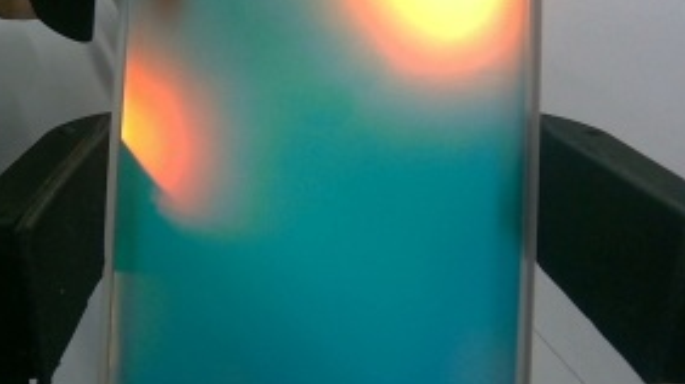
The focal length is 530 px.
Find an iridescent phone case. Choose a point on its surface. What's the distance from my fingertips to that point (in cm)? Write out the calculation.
Where the fingertips would meet: at (310, 149), depth ≈ 11.2 cm
Iridescent phone case: at (324, 151), depth ≈ 7.9 cm
Forward = object depth - fingertip depth = 7.9 - 11.2 = -3.3 cm
Right of the fingertips ≈ -0.1 cm
Down from the fingertips ≈ -0.2 cm
Distance = √(forward² + right² + down²) = √((-3.3)² + (-0.1)² + (-0.2)²) = 3.3 cm
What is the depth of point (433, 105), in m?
0.079
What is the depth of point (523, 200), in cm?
7.9
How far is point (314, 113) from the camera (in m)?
0.079
